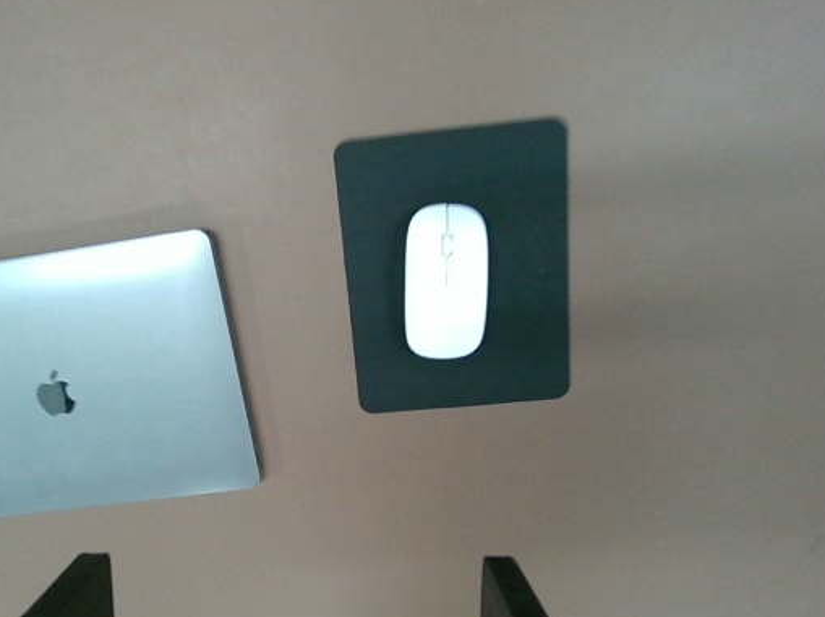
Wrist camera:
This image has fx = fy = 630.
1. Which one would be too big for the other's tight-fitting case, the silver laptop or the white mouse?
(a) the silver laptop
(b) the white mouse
a
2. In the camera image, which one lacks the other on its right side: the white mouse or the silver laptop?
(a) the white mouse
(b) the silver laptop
a
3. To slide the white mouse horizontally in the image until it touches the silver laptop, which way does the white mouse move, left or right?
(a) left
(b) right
a
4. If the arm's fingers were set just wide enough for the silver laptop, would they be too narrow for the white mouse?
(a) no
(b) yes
a
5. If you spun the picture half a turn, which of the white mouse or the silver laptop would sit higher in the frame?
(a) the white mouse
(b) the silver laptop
b
